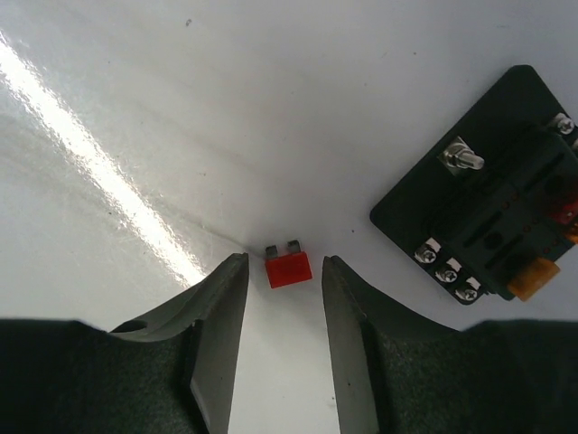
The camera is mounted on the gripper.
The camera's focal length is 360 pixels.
[request] Give the true size of the yellow fuse at pixel <538, 273> along its longest axis. Reply in plain English.
[reply] The true length of the yellow fuse at pixel <538, 273>, not its pixel size, is 19mm.
[request] distance camera the yellow fuse at pixel <538, 273>
Reply in plain English.
[reply] In camera coordinates, the yellow fuse at pixel <538, 273> has a depth of 140mm.
